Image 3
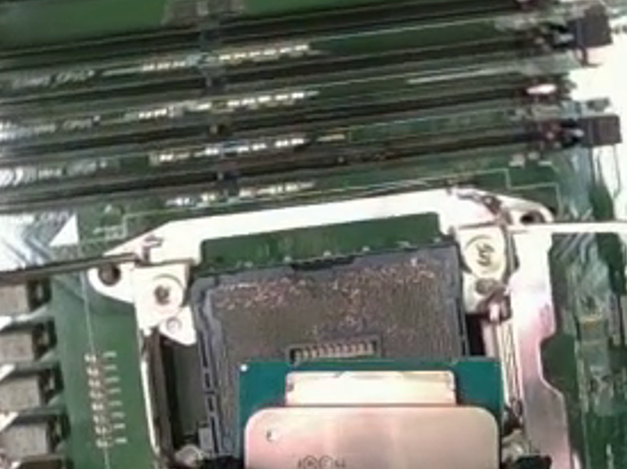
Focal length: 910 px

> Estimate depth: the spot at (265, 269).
0.20 m.
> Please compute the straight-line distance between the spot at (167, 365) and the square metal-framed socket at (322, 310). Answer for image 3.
0.04 m.
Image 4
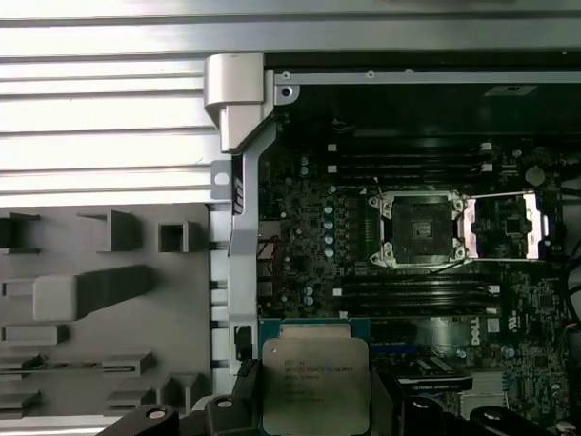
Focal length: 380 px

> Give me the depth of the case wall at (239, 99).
0.22 m.
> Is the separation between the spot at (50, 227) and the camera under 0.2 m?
Nope.
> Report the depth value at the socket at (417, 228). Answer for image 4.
0.37 m.
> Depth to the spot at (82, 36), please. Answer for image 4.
0.40 m.
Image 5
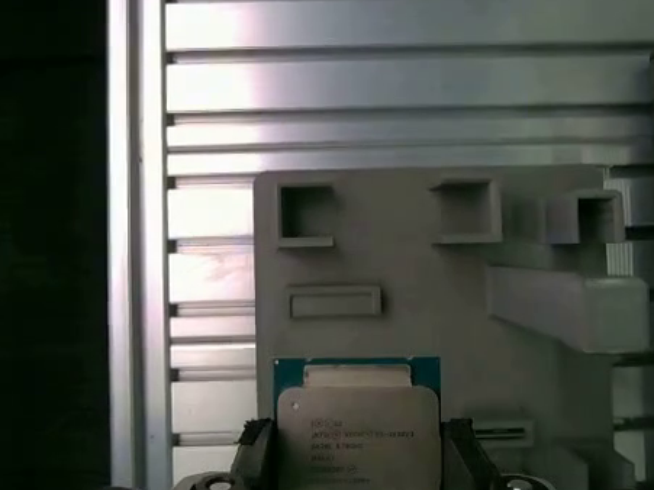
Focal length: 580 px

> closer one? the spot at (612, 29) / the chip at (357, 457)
The chip at (357, 457).
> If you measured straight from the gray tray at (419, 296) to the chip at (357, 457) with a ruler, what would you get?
0.21 m.
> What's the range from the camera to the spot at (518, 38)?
0.36 m.
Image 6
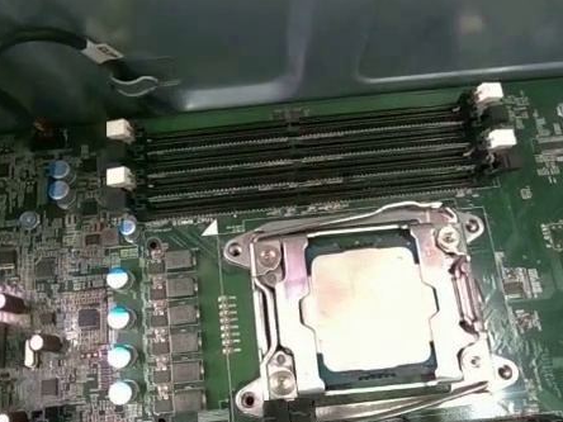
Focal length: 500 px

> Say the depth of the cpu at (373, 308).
0.19 m.
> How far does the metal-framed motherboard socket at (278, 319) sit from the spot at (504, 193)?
0.11 m.
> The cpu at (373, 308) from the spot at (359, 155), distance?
0.06 m.
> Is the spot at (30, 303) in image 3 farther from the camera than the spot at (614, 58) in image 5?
Nope.
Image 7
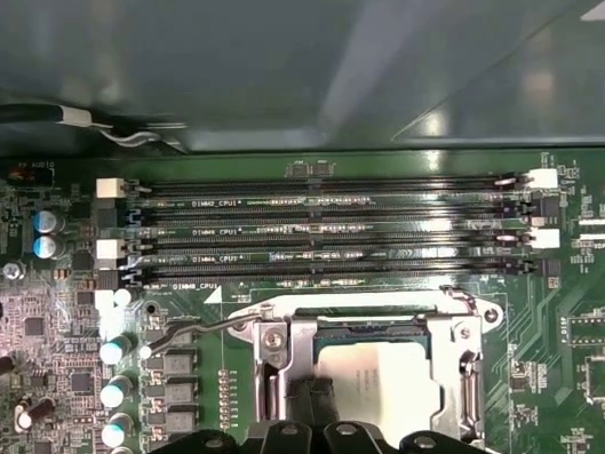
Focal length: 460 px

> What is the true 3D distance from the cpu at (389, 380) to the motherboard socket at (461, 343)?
0.03 m.
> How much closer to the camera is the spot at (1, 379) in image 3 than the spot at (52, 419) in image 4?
0.16 m.
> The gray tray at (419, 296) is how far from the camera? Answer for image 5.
0.35 m.
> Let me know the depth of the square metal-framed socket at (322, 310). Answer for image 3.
0.20 m.
